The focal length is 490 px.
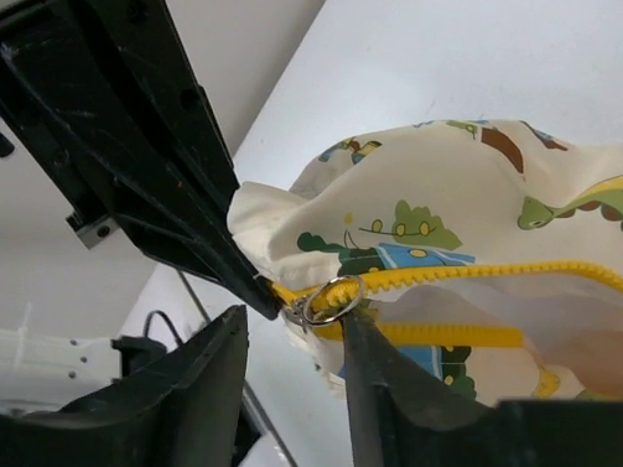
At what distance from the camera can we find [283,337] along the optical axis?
55.7 centimetres

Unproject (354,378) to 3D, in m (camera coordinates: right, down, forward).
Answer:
(0.010, 0.033, 0.108)

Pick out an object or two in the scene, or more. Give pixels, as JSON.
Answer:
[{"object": "small silver zipper ring", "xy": [333, 301]}]

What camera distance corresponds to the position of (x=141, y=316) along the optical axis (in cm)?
80.3

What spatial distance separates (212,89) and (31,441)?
733 mm

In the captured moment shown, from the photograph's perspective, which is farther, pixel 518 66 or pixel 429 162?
pixel 518 66

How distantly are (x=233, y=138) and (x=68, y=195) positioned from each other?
58.9 cm

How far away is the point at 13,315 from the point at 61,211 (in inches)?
7.21

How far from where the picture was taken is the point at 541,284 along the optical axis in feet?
0.520

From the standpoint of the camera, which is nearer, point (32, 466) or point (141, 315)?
point (32, 466)

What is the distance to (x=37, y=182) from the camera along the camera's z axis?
664 millimetres

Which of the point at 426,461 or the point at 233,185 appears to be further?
the point at 233,185

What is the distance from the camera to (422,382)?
86 millimetres

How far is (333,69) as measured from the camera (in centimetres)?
66.2

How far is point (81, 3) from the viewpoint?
0.158 m

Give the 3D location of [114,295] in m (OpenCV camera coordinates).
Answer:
(-0.324, 0.102, 0.796)

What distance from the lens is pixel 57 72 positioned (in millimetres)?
153

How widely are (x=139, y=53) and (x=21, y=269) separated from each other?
658mm
